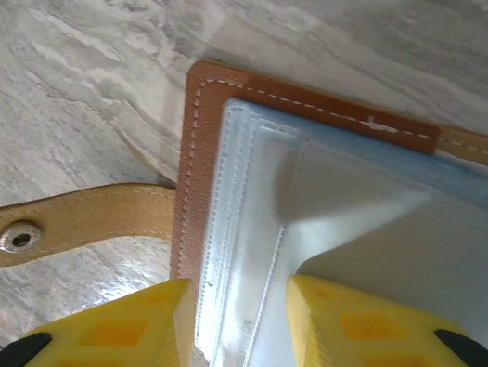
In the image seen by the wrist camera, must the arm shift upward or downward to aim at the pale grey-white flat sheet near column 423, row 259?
The gripper should go up.
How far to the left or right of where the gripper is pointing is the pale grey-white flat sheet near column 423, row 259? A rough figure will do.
I'd say 4 cm to the right.
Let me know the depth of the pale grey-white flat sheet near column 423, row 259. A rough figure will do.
Looks like 8 cm.
